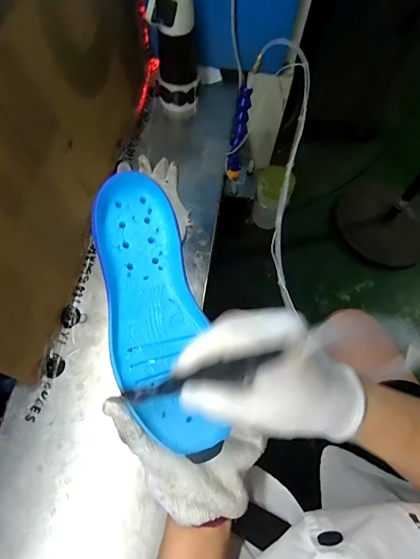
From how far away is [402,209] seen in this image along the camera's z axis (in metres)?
1.555

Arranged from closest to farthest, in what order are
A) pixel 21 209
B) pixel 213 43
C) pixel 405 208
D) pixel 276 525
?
pixel 276 525
pixel 21 209
pixel 213 43
pixel 405 208

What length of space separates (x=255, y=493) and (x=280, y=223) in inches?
12.55

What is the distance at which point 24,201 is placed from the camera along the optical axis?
0.406 metres

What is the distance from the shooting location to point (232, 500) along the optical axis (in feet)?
1.005

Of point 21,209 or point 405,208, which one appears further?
point 405,208

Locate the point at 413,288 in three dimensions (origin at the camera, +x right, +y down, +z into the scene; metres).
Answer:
(0.804, 0.035, 1.398)

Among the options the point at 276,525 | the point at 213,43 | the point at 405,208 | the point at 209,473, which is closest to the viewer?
the point at 209,473

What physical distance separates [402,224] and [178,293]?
1549 millimetres

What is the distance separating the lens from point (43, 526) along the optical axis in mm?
455

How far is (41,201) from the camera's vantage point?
0.433 meters

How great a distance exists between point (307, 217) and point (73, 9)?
1129 millimetres

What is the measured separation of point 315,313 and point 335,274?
0.191 metres

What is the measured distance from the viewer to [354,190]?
1.535 m

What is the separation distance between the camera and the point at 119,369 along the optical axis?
306mm

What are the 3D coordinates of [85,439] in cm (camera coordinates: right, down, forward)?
(-17.2, 22.1, 48.9)

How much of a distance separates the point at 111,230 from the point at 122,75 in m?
0.461

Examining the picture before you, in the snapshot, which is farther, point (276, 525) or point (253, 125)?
point (253, 125)

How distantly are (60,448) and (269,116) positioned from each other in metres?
0.832

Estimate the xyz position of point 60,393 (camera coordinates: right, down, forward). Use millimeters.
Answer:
(-217, 166, 514)

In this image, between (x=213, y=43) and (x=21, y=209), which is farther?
(x=213, y=43)

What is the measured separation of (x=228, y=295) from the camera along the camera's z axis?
1.101m

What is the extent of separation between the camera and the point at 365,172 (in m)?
1.529
